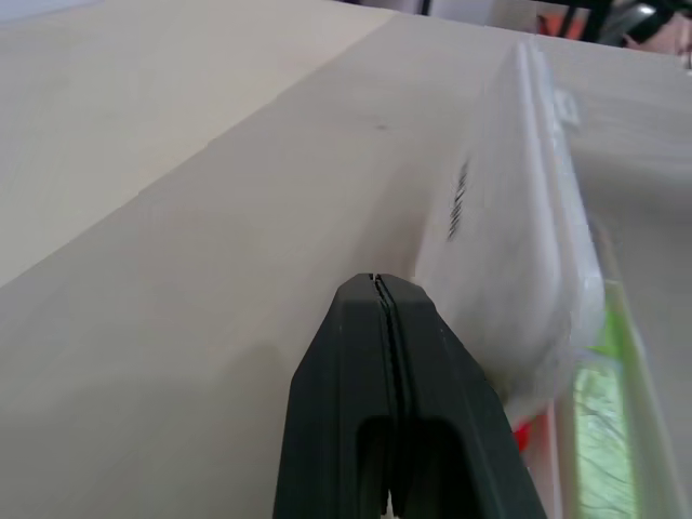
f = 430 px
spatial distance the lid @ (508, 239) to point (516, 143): 4.6 cm
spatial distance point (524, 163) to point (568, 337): 5.5 cm
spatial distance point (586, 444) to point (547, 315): 11.3 cm
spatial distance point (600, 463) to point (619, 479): 0.7 cm
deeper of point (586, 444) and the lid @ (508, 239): Point (586, 444)
